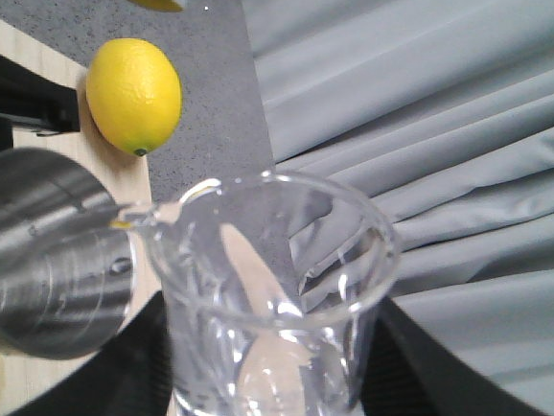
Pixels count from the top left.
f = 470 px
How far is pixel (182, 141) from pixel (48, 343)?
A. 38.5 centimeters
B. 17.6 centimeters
A. 38.5 centimeters
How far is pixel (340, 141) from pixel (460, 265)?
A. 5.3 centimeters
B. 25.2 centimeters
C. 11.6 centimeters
B. 25.2 centimeters
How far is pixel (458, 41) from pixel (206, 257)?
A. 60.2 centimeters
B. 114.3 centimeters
A. 60.2 centimeters
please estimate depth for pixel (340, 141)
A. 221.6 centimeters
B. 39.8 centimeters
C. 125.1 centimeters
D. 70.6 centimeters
D. 70.6 centimeters
